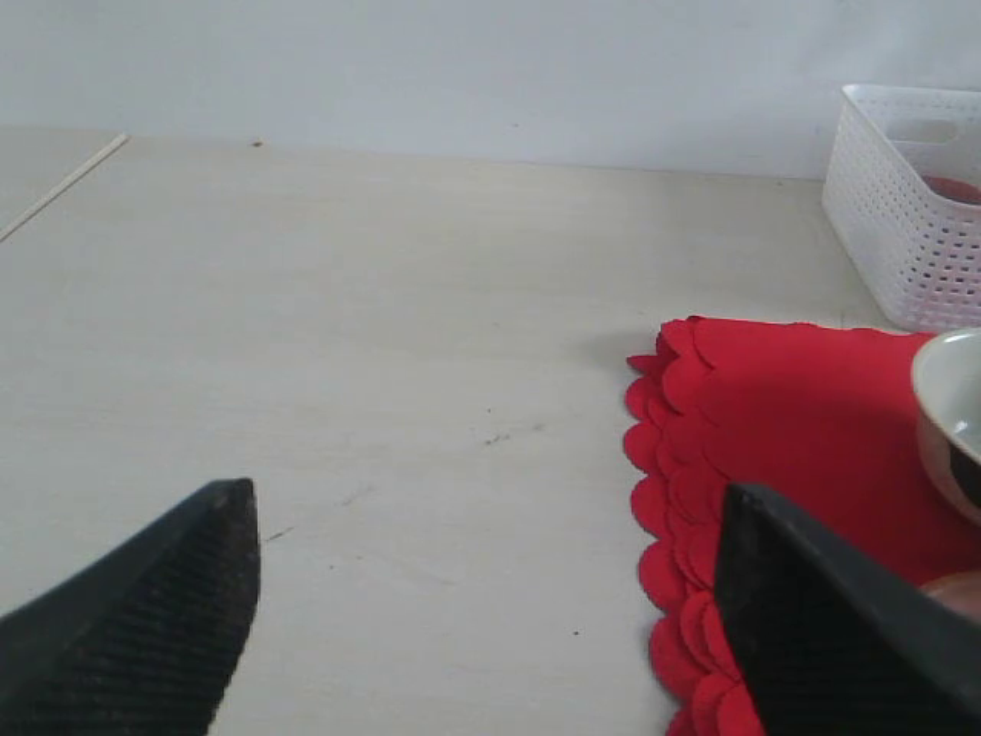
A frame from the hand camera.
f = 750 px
the bowl at [948, 361] fingertip range (inches) = 11.2
fingertips → the white perforated basket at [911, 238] (inches) = 15.2
measured fingertip distance to the red cloth at [802, 410] (inches) = 10.7
